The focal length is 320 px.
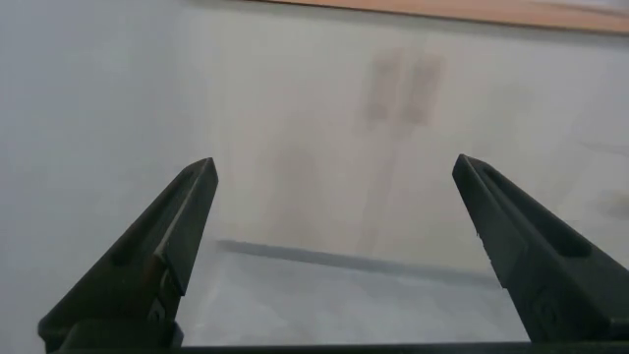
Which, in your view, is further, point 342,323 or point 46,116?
point 342,323

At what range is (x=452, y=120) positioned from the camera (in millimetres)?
691

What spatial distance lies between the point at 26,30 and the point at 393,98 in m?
0.591

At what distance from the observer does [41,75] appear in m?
0.370

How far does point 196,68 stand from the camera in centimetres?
68.2

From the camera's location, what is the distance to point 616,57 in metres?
0.590

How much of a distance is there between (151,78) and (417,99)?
51.7cm

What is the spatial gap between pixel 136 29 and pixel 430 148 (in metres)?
0.625

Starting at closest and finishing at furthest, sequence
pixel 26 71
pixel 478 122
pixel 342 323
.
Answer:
pixel 26 71
pixel 478 122
pixel 342 323

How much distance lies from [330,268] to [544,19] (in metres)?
0.840

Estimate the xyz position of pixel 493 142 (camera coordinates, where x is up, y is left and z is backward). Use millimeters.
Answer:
(90, -410, -710)

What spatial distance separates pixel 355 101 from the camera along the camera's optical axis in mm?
688

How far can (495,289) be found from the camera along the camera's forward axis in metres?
1.029

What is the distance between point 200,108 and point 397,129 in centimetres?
45.0

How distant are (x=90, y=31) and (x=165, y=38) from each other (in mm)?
166

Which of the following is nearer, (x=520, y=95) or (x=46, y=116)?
(x=46, y=116)

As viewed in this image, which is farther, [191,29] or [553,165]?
[553,165]

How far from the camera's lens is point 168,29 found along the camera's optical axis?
0.585 m

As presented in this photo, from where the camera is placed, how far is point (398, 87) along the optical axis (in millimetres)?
662

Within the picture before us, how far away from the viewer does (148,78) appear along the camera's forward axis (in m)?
0.549

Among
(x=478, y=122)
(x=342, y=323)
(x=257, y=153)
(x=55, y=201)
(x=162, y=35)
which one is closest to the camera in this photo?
(x=55, y=201)

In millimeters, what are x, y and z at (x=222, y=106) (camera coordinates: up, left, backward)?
(171, 202, -725)

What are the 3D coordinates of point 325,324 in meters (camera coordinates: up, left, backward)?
(-0.401, -0.040, -0.898)
